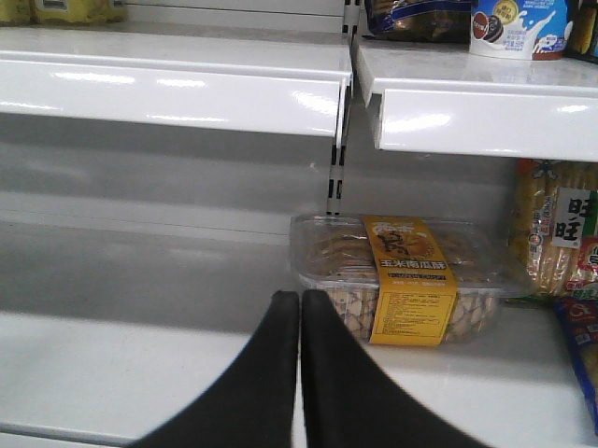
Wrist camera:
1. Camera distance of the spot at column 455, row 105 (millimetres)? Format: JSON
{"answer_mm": 213}
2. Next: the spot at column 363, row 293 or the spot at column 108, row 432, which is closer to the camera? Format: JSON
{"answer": "spot at column 108, row 432"}
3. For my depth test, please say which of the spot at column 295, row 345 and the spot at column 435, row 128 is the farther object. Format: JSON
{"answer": "spot at column 435, row 128"}
